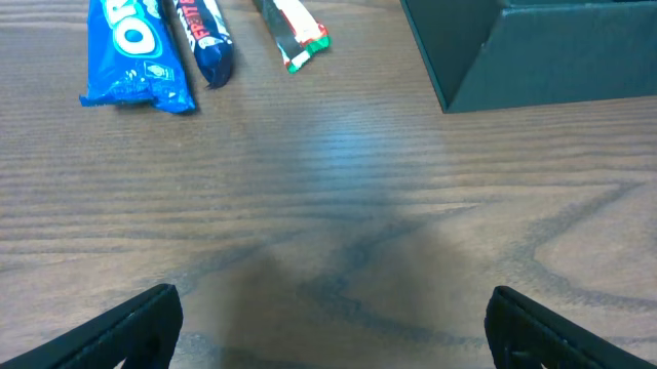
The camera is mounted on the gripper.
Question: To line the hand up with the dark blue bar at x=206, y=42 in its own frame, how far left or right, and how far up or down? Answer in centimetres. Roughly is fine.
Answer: The alignment correction needed for the dark blue bar at x=206, y=42 in the gripper's own frame is 8 cm to the left and 6 cm up.

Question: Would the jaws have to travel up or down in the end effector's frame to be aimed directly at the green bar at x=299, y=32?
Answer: In the tool frame, the vertical direction toward the green bar at x=299, y=32 is up.

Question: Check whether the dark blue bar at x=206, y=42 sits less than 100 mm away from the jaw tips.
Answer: No.

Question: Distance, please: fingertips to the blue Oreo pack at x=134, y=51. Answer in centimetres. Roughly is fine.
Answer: 19 cm.

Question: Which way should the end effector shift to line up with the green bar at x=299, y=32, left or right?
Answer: Going by the photo, left.

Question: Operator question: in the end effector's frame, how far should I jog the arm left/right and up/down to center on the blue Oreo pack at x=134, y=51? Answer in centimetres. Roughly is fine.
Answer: It's 12 cm to the left and 6 cm up.

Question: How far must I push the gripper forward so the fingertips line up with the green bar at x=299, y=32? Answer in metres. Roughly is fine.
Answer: I'd say 0.18 m.

